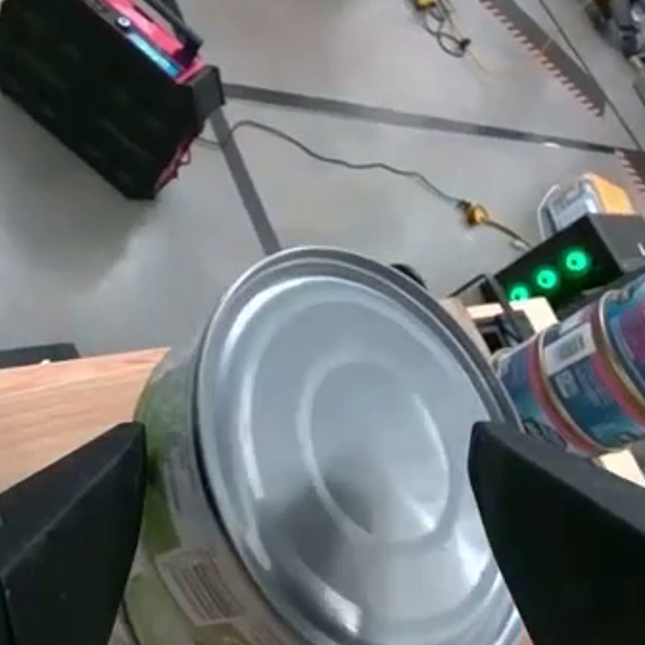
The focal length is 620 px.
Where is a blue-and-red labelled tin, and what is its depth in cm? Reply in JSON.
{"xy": [607, 407], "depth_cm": 33.6}
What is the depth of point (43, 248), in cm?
151.3
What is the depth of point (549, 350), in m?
0.37
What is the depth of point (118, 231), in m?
1.65
